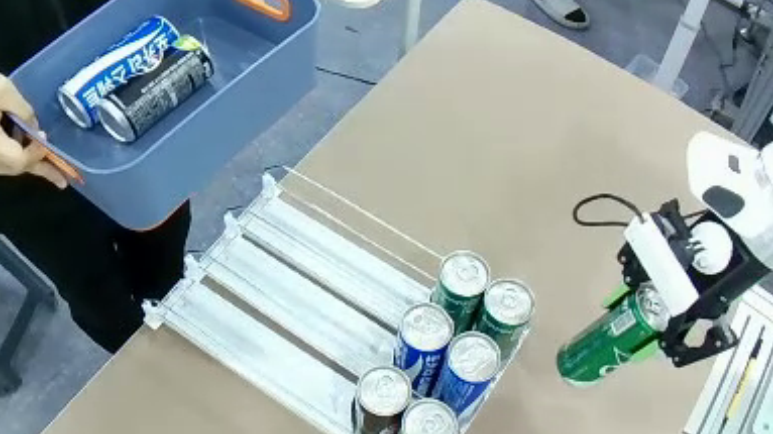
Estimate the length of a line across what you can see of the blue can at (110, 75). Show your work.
Actual span ≈ 14.0 cm
Edges: (68, 115), (168, 21)
Span in the image = √((168 − 68)² + (115 − 21)²) = 137 px
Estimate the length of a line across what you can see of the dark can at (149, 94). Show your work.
Actual span ≈ 13.0 cm
Edges: (105, 130), (205, 51)
Span in the image = √((205 − 105)² + (130 − 51)²) = 127 px
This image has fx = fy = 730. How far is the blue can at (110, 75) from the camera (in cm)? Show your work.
Depth = focal length × actual span / span in the image = 730 × 14.0 / 137 = 74.6 cm
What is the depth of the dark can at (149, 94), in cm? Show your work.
Depth = focal length × actual span / span in the image = 730 × 13.0 / 127 = 74.7 cm
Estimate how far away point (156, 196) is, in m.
0.68
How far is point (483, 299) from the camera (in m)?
0.71
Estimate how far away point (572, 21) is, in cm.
234.1
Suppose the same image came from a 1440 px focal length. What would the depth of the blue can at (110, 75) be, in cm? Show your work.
Depth = focal length × actual span / span in the image = 1440 × 14.0 / 137 = 147.2 cm
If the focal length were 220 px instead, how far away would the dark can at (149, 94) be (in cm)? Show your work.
Depth = focal length × actual span / span in the image = 220 × 13.0 / 127 = 22.5 cm
